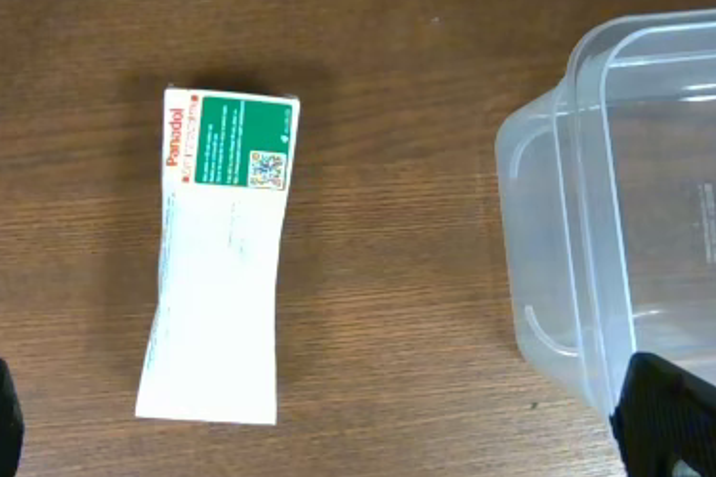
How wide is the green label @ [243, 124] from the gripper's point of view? 3 cm.
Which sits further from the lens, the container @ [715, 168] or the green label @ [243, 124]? The container.
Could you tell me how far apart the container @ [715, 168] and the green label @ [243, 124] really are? 21 cm.
